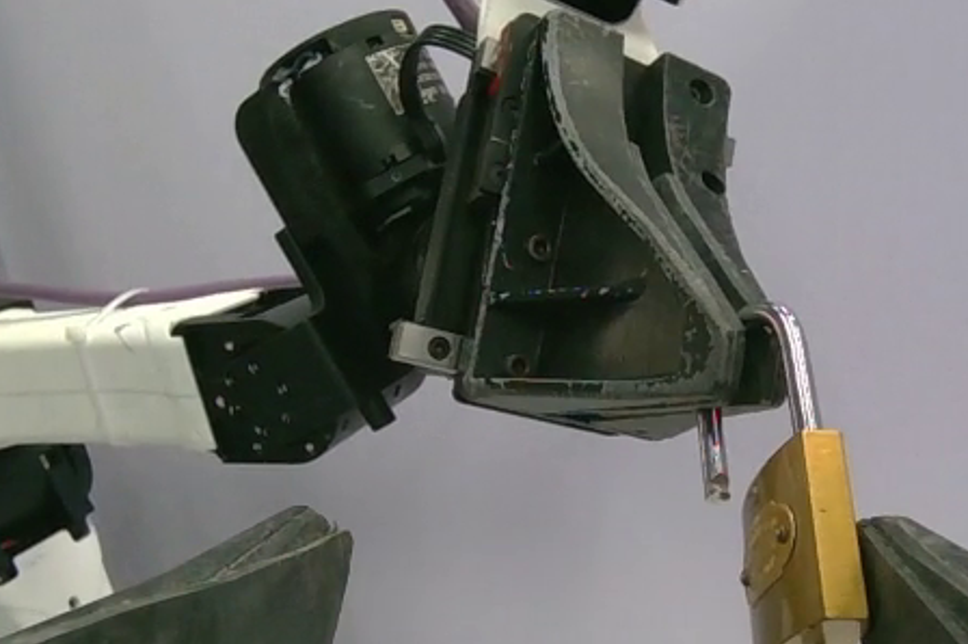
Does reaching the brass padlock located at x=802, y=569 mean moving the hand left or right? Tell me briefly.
The lateral correction needed for the brass padlock located at x=802, y=569 is to the right.
